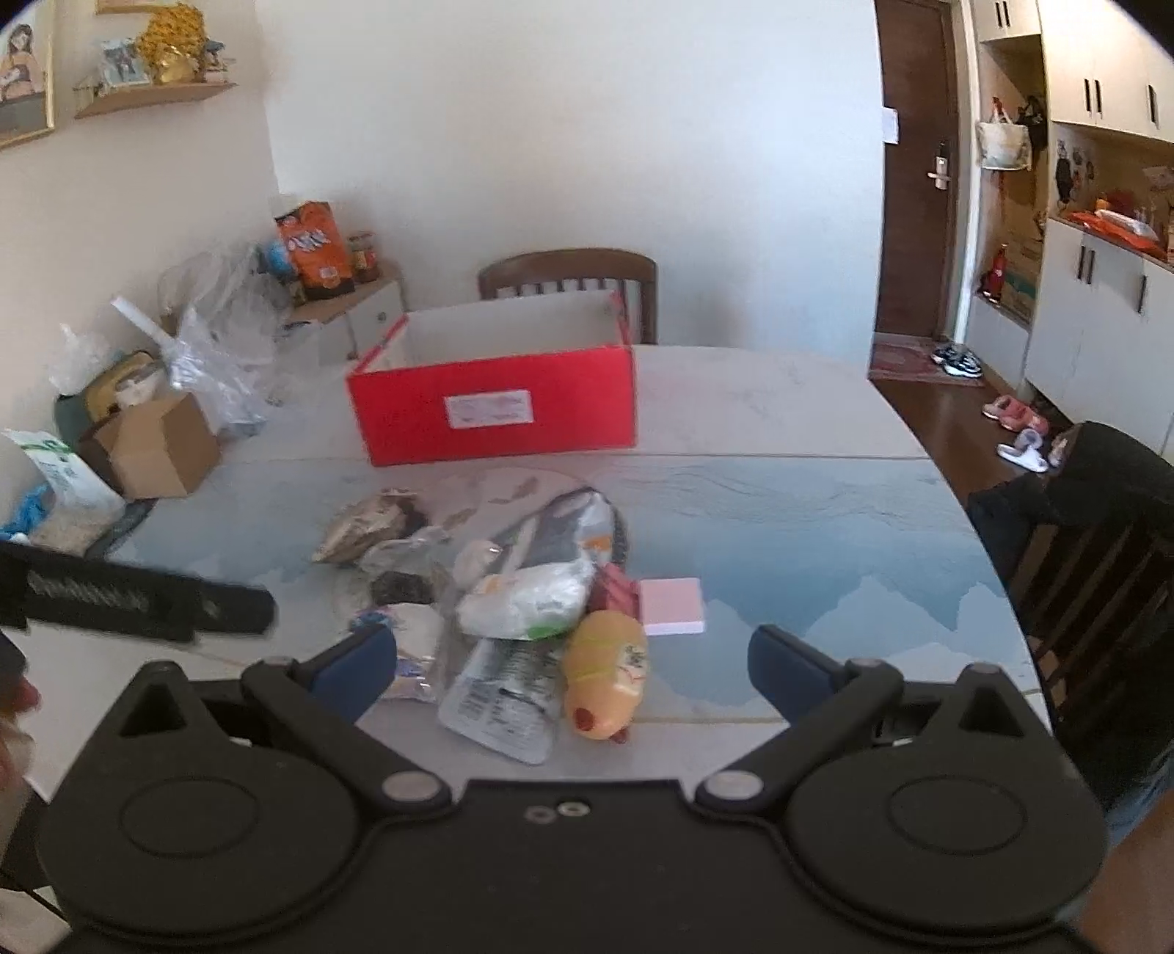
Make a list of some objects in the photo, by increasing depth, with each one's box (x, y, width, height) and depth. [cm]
white plastic food package: [439, 640, 126, 125], 30.7 cm
white plastic food package: [457, 557, 138, 84], 30.9 cm
pink sticky note pad: [638, 578, 67, 59], 36.1 cm
red cardboard box: [348, 291, 288, 175], 49.9 cm
brown cardboard box: [95, 393, 125, 107], 52.8 cm
clear plastic bag: [159, 244, 133, 190], 62.0 cm
orange snack bag: [277, 202, 78, 98], 115.5 cm
brown wooden chair: [478, 248, 179, 96], 130.5 cm
pink shoe: [999, 405, 50, 31], 180.6 cm
pink shoe: [982, 395, 44, 25], 195.2 cm

